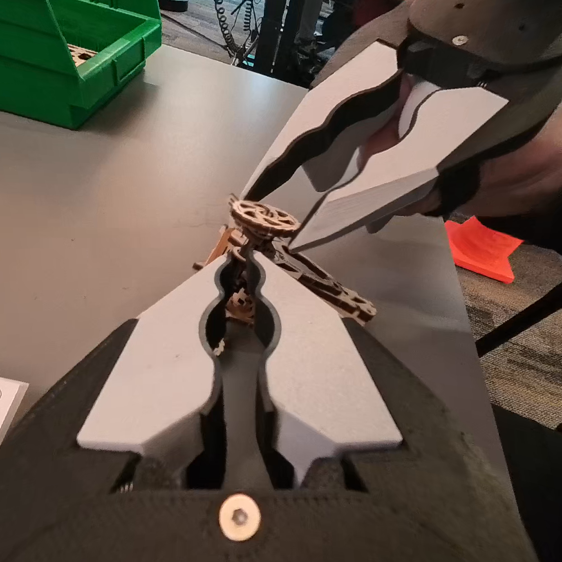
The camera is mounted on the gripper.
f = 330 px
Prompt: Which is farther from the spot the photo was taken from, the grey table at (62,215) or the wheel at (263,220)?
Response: The grey table

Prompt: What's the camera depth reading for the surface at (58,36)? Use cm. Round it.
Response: 23cm

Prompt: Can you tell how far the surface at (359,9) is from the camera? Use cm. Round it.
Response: 161cm

